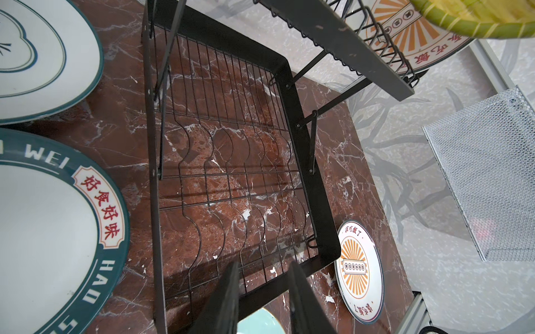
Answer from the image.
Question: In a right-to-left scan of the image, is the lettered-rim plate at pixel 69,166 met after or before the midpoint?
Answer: After

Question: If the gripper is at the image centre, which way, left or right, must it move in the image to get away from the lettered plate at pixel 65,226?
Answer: Right

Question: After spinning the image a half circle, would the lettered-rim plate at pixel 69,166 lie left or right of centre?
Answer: Right

